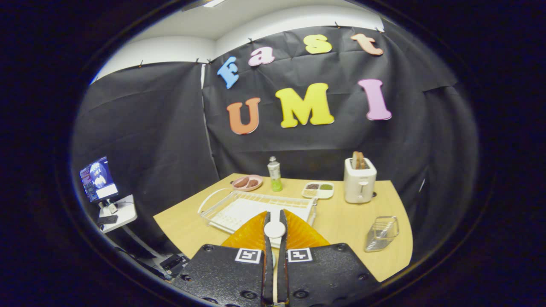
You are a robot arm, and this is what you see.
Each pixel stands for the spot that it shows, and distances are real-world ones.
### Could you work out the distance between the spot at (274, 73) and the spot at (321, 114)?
47.3 cm

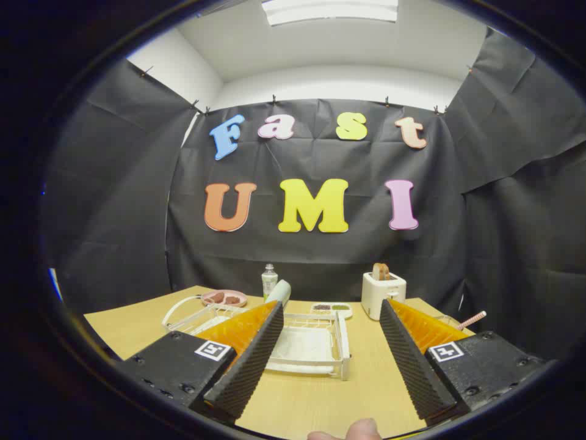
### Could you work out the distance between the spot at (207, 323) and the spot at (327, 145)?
108.9 cm

